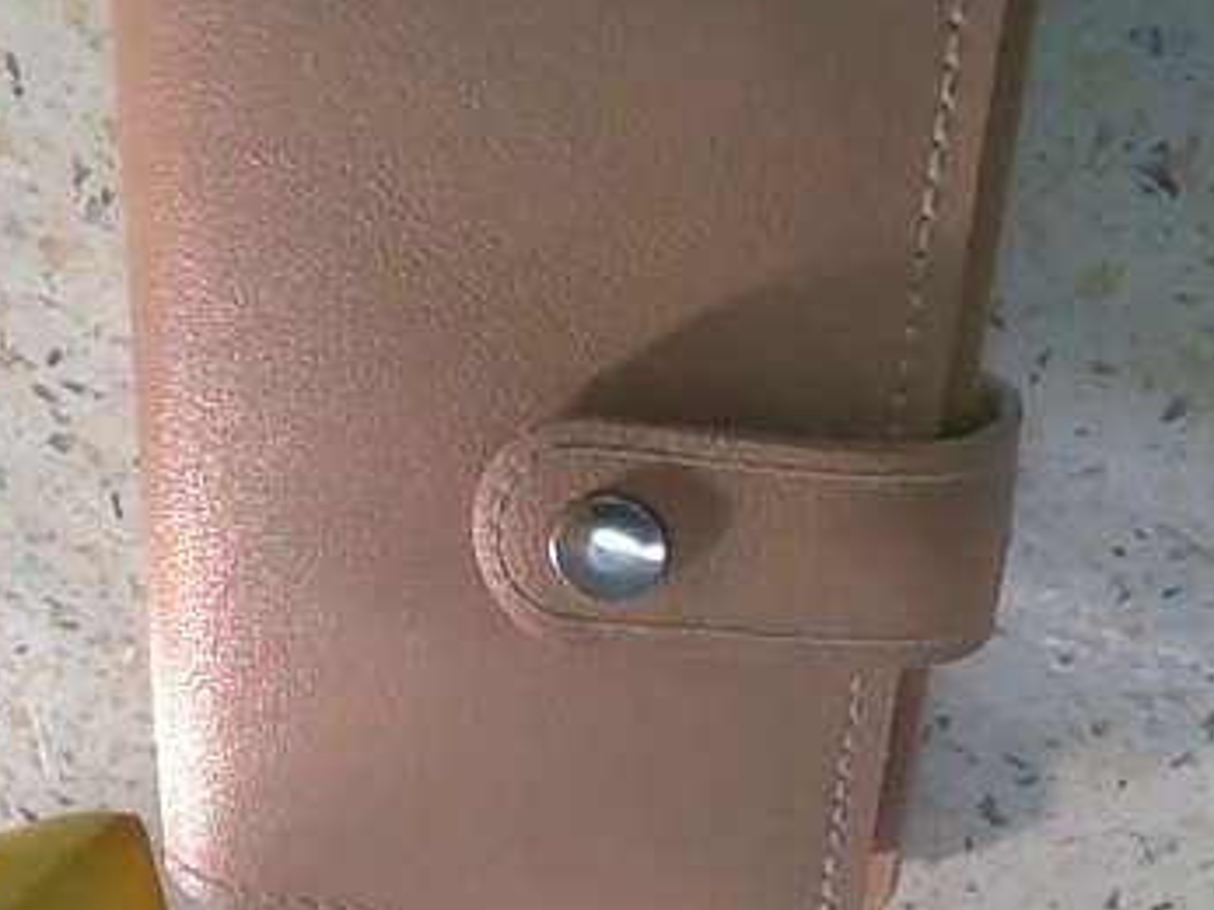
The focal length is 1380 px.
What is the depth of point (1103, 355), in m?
0.127
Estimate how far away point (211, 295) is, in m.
0.114
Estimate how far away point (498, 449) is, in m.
0.116
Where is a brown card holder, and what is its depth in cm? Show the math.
Position in the image: (561, 194)
Edges: (142, 385), (1012, 440)
Size in pixels = √((1012 - 142)² + (440 - 385)²) = 872 px
Actual size ≈ 7.5 cm
Depth = focal length · actual size / size in pixels = 1380 · 7.5 / 872 = 11.9 cm
